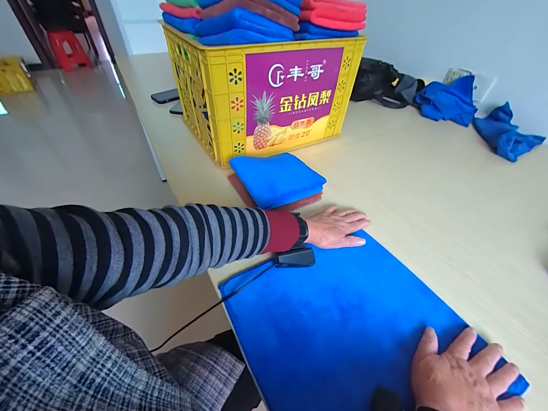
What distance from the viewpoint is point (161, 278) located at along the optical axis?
0.889ft

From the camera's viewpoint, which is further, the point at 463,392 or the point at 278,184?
the point at 278,184

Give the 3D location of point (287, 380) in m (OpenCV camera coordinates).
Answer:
(0.018, 0.232, 0.315)

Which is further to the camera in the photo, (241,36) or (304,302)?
(241,36)

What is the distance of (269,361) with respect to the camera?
33.0 centimetres

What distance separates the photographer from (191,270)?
1.013 feet

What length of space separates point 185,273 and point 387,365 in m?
0.30

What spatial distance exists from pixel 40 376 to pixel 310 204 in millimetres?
502

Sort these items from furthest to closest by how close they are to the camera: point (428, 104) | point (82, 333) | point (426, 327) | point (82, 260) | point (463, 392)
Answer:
point (428, 104) > point (426, 327) > point (463, 392) > point (82, 260) > point (82, 333)

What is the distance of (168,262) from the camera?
0.27 metres

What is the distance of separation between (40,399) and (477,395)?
427mm

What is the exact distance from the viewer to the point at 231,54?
512 millimetres

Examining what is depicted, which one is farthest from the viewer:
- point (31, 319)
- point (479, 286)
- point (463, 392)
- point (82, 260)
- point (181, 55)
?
point (181, 55)

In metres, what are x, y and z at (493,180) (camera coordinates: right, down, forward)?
(0.660, -0.076, 0.714)

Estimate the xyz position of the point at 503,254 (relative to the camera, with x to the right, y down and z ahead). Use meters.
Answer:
(0.492, 0.104, 0.509)

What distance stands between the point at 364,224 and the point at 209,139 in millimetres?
500

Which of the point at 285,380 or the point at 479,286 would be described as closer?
the point at 285,380

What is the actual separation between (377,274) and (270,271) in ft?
0.65

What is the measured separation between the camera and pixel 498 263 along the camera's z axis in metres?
0.49

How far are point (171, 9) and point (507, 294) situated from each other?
1088mm

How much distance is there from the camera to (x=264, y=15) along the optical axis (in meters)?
0.53

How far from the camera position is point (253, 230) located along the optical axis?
36.1 cm

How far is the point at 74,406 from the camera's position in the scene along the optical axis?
0.497ft
